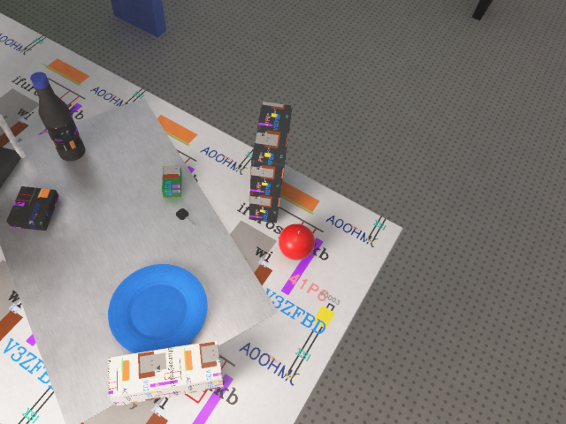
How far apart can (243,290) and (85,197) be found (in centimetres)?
41.9

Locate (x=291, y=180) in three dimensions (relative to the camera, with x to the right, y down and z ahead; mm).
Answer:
(20, -75, 1165)

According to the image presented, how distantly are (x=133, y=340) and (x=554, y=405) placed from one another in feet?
5.173

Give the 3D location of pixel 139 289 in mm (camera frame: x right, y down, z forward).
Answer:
(-289, 156, 984)

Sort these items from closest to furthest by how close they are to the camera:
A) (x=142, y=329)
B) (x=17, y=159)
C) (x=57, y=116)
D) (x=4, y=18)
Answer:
(x=142, y=329)
(x=57, y=116)
(x=17, y=159)
(x=4, y=18)

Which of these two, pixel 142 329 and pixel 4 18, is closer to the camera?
pixel 142 329

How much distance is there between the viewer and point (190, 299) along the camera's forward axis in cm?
98.1

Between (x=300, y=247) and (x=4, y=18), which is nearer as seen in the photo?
(x=300, y=247)

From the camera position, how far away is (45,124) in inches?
41.15

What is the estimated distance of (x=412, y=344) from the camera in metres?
1.835

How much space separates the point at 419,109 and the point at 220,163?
1.614 meters

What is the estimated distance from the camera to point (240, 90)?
2461 mm

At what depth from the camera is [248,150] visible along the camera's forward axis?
1.203 m

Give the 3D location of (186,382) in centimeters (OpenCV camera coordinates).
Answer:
(-16.5, 29.2, 83.4)

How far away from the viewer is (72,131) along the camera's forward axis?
108.3 centimetres

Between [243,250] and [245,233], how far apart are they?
42 millimetres

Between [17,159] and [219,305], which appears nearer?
[219,305]

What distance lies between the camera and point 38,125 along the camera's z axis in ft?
3.915

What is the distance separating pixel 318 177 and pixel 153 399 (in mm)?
1470

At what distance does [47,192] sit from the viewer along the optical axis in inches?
41.88

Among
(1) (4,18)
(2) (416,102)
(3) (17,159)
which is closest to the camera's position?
(3) (17,159)

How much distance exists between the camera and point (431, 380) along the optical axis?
1.771 m

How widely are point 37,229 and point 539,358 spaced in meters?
1.768
